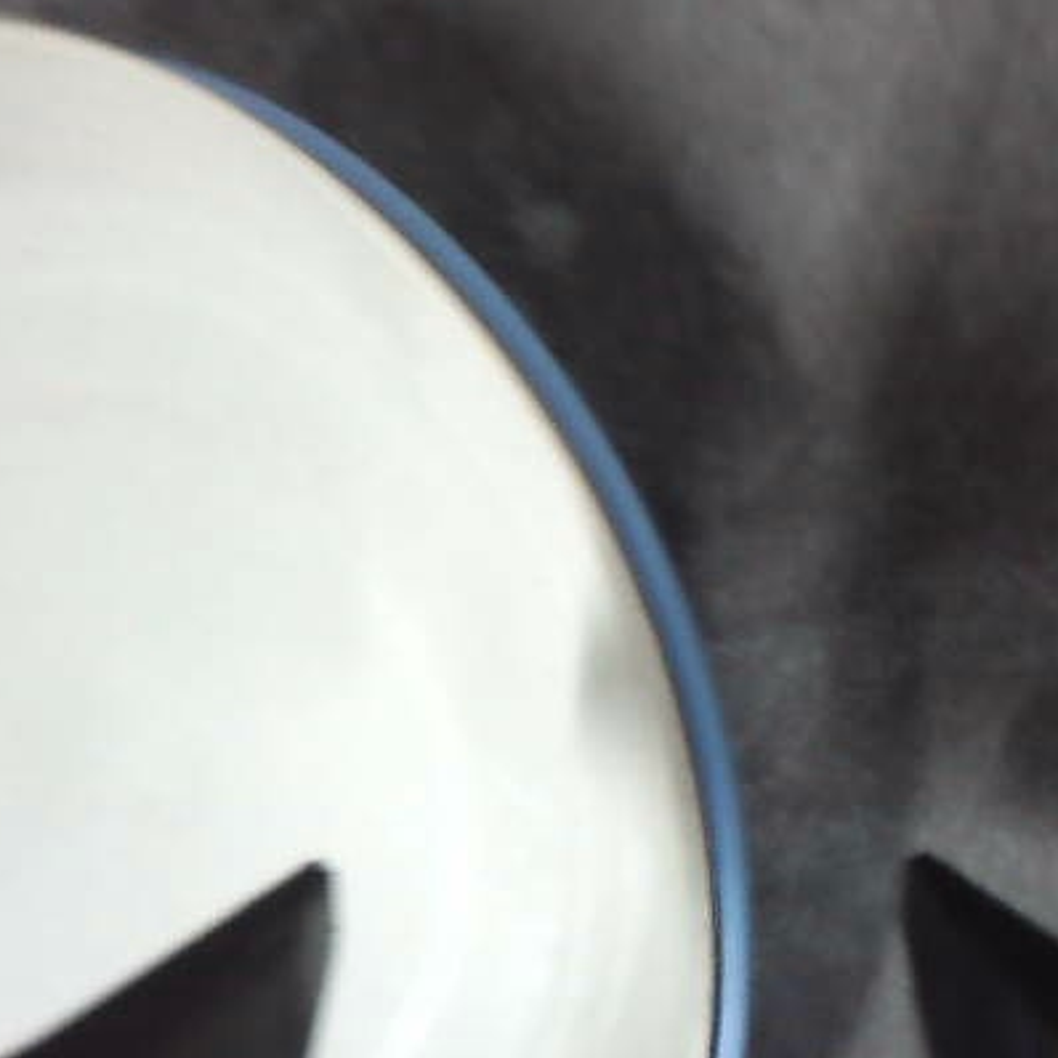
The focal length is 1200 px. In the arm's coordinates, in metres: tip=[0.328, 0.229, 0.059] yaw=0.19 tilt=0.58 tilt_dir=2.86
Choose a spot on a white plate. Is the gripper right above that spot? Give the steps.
White plate: pixel (147, 586)
Where the gripper would land: (680, 864)
Error right in the picture ~ -0.085 m
Error up in the picture ~ 0.026 m
Picture right, in the arm's axes = (cos(yaw), sin(yaw)) = (cos(0.19), sin(0.19)) = (0.982, 0.189)
Picture up, in the arm's axes = (-sin(yaw), cos(yaw)) = (-0.189, 0.982)
Move = error right * picture right + error up * picture up = -0.085 * (0.982, 0.189) + 0.026 * (-0.189, 0.982) = (-0.088, 0.009) m
Target = tip + move = (0.328, 0.229) + (-0.088, 0.009) = (0.240, 0.238) m
Distance to move = sqrt((-0.088)**2 + 0.009**2) = 0.088 m
Lined up (within 0.02 m)? 0.088 >= 0.02, so no
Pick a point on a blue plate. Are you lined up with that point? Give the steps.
Blue plate: pixel (681, 673)
Where the gripper would land: (680, 864)
Error right in the picture ~ 0.000 m
Error up in the picture ~ 0.022 m
Picture right, in the arm's axes = (cos(yaw), sin(yaw)) = (cos(0.19), sin(0.19)) = (0.982, 0.189)
Picture up, in the arm's axes = (-sin(yaw), cos(yaw)) = (-0.189, 0.982)
Move = error right * picture right + error up * picture up = 0.000 * (0.982, 0.189) + 0.022 * (-0.189, 0.982) = (-0.004, 0.022) m
Target = tip + move = (0.328, 0.229) + (-0.004, 0.022) = (0.324, 0.251) m
Distance to move = sqrt((-0.004)**2 + 0.022**2) = 0.022 m
Lined up (within 0.02 m)? 0.022 >= 0.02, so no
